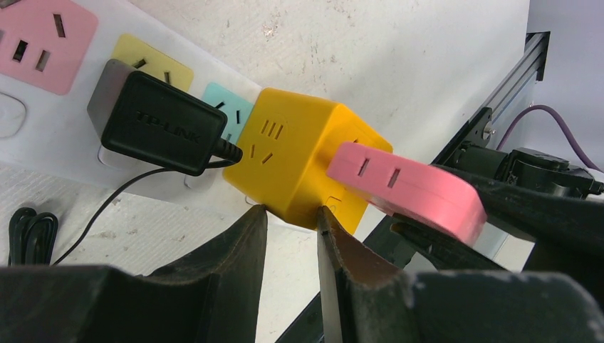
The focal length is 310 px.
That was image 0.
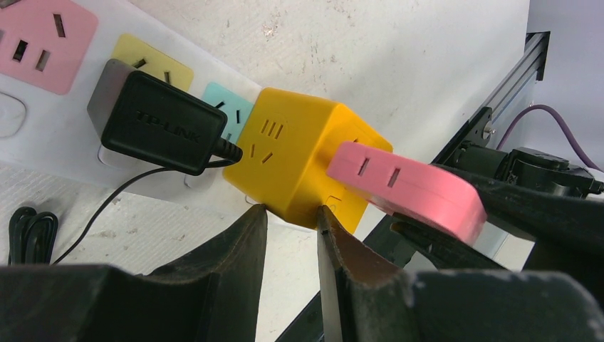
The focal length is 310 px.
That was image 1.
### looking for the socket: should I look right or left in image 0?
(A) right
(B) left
B

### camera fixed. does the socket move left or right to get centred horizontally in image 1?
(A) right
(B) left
A

